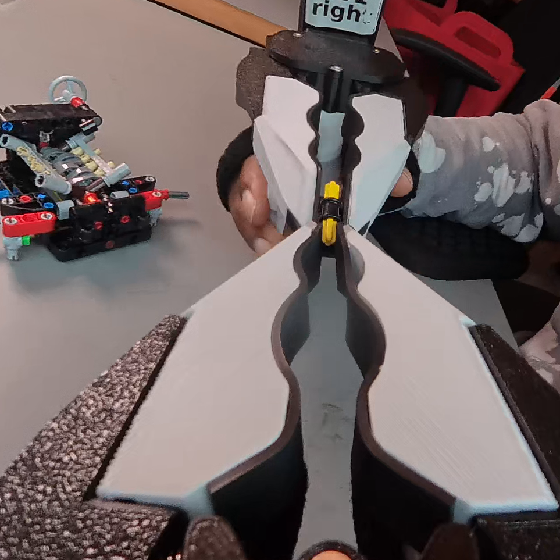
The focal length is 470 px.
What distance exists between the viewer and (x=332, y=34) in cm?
25.7

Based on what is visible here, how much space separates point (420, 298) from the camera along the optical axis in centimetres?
9.9

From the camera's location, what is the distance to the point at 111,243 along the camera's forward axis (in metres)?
0.282

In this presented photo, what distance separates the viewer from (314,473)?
0.739ft

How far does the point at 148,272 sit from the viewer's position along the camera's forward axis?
0.286m

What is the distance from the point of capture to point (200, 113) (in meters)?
0.447

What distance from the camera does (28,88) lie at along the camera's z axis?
0.385 meters

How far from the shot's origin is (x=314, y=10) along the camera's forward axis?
0.247 m

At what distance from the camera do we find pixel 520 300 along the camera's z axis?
49.3 centimetres
